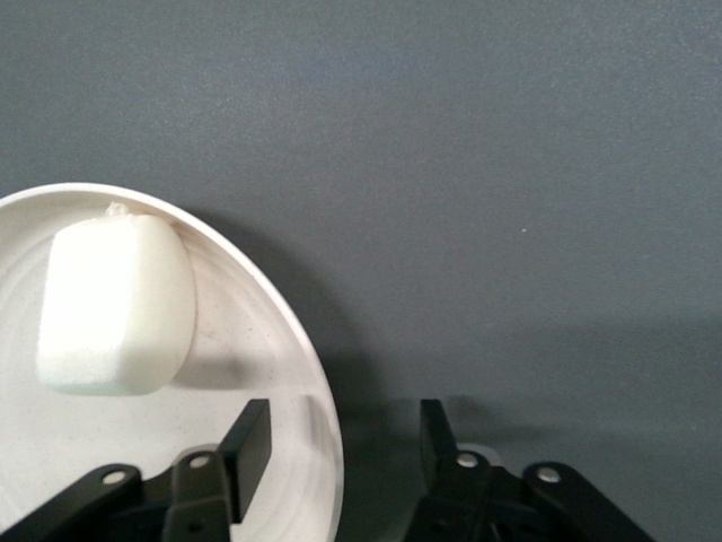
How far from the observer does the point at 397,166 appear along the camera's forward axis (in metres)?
0.160

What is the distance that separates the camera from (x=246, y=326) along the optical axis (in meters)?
0.171

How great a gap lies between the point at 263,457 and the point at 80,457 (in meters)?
0.104

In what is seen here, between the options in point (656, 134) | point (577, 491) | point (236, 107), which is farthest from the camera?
point (236, 107)

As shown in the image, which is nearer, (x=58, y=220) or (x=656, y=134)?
(x=656, y=134)

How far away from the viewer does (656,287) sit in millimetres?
149

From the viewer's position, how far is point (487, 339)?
0.529ft

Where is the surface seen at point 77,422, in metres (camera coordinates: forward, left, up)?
(0.196, 0.130, -0.068)

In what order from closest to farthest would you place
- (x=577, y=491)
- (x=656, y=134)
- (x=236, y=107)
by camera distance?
1. (x=577, y=491)
2. (x=656, y=134)
3. (x=236, y=107)

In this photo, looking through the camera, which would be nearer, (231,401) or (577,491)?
(577,491)

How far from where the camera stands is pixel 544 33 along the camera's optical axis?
14.6cm

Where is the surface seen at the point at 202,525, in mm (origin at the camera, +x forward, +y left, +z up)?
(87, 32, -51)

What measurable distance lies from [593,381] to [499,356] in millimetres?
34

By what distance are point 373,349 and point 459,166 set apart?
2.97 inches

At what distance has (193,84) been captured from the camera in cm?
17.0

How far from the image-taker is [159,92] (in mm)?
173

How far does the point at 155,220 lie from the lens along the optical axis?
0.152 m

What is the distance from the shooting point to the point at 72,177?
0.185 m

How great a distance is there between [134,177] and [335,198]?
8.6 centimetres

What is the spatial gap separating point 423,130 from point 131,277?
0.111 m

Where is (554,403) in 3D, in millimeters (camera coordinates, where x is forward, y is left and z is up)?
(160, -70, -48)

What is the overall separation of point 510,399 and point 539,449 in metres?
0.022

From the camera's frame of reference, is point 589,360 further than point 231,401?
No
